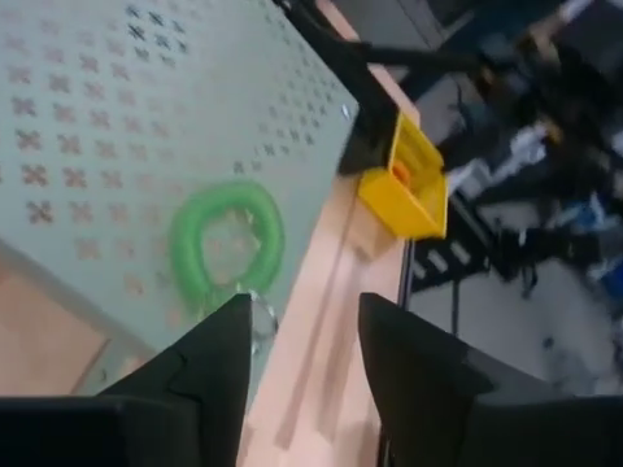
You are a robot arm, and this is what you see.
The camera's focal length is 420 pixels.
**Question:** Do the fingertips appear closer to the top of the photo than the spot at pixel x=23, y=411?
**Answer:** Yes

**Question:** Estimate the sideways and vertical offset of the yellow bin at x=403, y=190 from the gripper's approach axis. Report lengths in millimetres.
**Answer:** Right: 138mm, down: 56mm

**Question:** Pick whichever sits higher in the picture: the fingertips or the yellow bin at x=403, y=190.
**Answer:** The yellow bin at x=403, y=190

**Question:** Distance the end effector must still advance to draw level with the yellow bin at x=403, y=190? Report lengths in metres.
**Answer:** 0.371m

